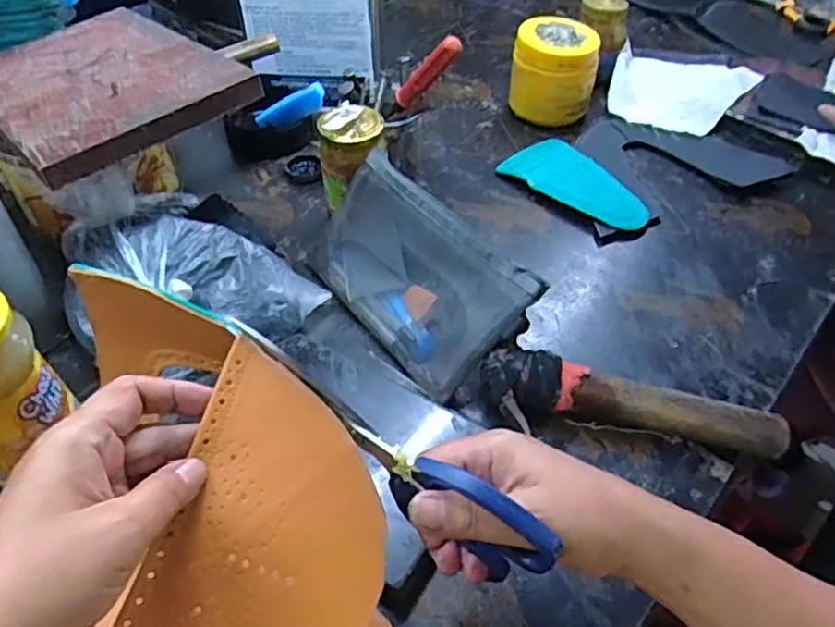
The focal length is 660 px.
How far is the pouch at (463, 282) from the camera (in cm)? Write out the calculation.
Endpoints: (343, 199), (512, 336)
Physical size ≈ 18.1 cm
Size in the image = √((512 - 343)² + (336 - 199)²) = 218 px
Distance from the camera = focal length × physical size / size in the image = 660 × 18.1 / 218 = 54.8 cm
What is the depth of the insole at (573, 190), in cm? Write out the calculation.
Endpoints: (509, 156), (648, 223)
Physical size ≈ 16.2 cm
Size in the image = √((648 - 509)² + (223 - 156)²) = 154 px
Distance from the camera = focal length × physical size / size in the image = 660 × 16.2 / 154 = 69.4 cm
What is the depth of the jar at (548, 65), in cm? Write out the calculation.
Endpoints: (554, 15), (554, 127)
Physical size ≈ 13.3 cm
Size in the image = 127 - 15 = 112 px
Distance from the camera = focal length × physical size / size in the image = 660 × 13.3 / 112 = 78.4 cm
